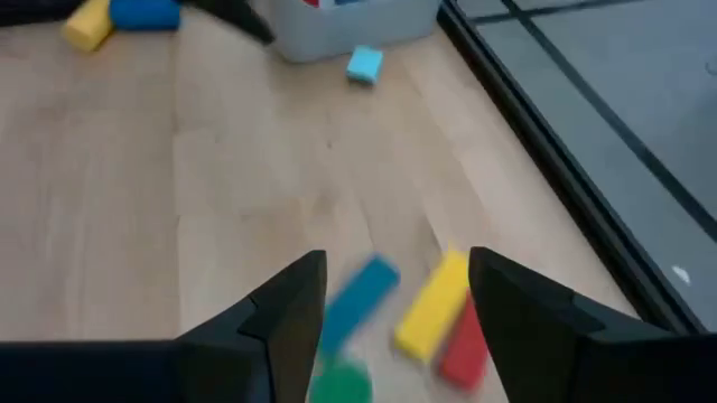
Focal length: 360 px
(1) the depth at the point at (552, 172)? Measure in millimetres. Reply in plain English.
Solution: The point at (552, 172) lies at roughly 299 millimetres from the camera.
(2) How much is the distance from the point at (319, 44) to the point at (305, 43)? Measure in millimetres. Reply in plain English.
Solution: In the real scene, the point at (319, 44) and the point at (305, 43) are separated by 16 millimetres, point to point.
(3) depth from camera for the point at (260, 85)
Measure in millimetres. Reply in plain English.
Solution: The scene depth at the point at (260, 85) is 354 millimetres.
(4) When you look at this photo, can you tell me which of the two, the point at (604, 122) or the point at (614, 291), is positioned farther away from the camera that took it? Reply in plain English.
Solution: Between the point at (604, 122) and the point at (614, 291), the object deeper in the scene is the point at (604, 122).
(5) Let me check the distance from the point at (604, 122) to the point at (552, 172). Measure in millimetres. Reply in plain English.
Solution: The 3D distance between the point at (604, 122) and the point at (552, 172) comes to 1559 millimetres.
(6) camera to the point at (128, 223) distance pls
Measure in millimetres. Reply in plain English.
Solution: The z-distance from the camera to the point at (128, 223) is 270 millimetres.
